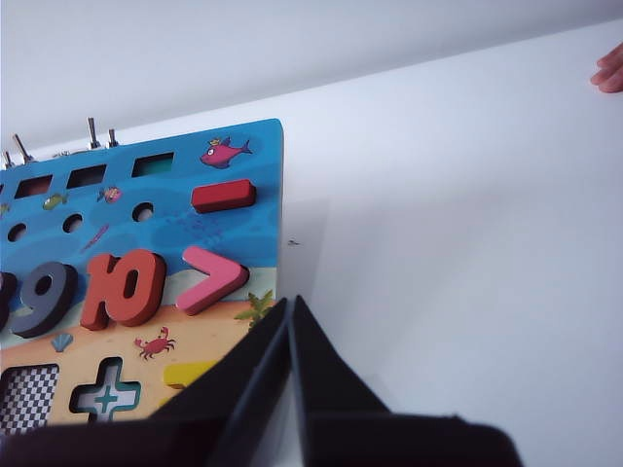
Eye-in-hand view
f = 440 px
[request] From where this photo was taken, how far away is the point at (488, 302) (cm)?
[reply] 28.8cm
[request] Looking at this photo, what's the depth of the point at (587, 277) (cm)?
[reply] 27.9cm
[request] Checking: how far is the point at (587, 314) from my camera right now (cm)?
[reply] 26.4cm
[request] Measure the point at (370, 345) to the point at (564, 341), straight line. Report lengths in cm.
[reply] 11.4cm
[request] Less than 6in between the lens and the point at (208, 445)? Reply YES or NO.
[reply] YES
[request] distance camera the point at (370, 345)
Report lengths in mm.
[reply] 292mm
